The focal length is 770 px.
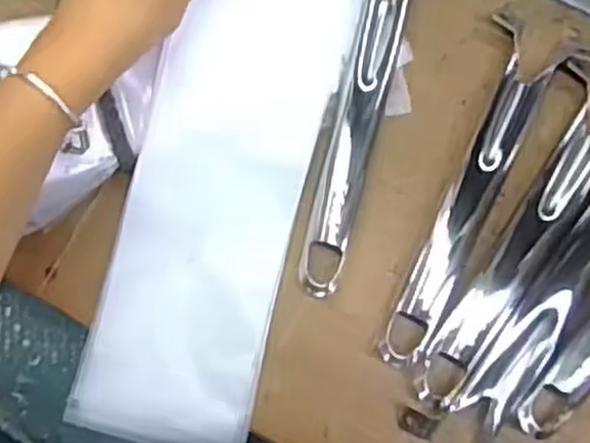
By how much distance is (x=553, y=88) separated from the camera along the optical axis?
0.466 m

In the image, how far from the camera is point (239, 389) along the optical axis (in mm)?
459

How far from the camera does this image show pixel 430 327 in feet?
1.472

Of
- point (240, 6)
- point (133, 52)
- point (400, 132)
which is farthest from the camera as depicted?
point (400, 132)

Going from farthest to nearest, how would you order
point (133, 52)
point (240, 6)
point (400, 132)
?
point (400, 132), point (240, 6), point (133, 52)

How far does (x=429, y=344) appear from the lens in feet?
1.471

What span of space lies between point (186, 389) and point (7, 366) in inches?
20.86

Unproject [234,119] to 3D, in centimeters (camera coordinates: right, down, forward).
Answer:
(-3.5, -6.0, 44.6)

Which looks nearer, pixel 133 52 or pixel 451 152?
pixel 133 52

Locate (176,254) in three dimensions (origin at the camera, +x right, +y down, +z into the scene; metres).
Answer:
(-0.071, 0.020, 0.456)

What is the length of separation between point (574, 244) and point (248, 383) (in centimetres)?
20.3

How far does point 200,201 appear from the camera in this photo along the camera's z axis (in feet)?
1.492

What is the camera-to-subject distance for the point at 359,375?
45.9cm

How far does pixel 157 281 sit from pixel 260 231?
0.068m

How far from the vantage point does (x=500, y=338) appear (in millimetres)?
448

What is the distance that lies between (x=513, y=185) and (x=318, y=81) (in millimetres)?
128

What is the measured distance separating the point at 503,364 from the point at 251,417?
0.482ft

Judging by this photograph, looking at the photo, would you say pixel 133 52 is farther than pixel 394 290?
No

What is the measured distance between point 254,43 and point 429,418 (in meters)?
0.236

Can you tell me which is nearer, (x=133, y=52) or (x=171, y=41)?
(x=133, y=52)

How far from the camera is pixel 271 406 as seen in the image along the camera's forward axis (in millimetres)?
457

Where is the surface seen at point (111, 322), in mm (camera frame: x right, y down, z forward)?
(-109, 60, 451)

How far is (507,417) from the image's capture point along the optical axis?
44.2 cm
